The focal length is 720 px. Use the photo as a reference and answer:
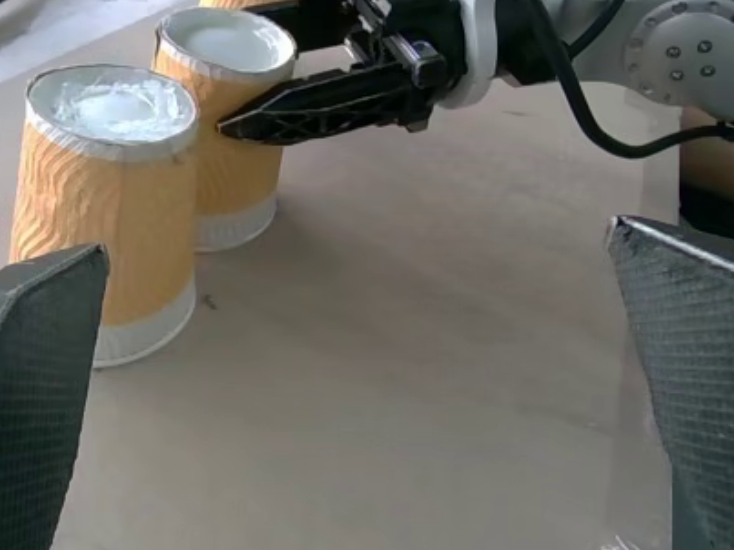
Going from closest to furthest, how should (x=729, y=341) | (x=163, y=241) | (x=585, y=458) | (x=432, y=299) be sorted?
(x=729, y=341)
(x=163, y=241)
(x=585, y=458)
(x=432, y=299)

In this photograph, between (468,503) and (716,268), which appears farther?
(468,503)

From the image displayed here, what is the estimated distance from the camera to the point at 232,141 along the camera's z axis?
26.5 cm

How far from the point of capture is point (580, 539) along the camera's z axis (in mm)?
238

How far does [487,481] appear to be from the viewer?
24.5cm

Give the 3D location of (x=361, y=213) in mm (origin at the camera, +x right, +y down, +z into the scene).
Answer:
(-3, -29, 345)

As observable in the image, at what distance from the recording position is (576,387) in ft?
0.954

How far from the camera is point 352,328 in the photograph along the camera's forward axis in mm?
283

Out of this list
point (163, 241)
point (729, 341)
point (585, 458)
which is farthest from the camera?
point (585, 458)

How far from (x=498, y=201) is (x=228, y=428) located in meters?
0.209

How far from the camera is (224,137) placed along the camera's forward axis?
26.3 cm

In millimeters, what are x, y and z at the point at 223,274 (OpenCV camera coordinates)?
(-58, -1, 287)

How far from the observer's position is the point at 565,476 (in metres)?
0.256

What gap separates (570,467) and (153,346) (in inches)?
5.86

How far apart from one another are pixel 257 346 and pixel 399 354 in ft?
0.179

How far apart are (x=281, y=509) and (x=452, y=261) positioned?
0.154m

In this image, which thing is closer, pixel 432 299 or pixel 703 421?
pixel 703 421

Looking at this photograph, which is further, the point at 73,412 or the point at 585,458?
the point at 585,458

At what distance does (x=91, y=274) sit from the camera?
89 millimetres

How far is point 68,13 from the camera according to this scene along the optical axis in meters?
0.423

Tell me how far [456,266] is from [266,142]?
10.9 centimetres

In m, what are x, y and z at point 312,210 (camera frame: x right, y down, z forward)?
(-0.026, -0.031, 0.336)

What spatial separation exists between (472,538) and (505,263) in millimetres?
147
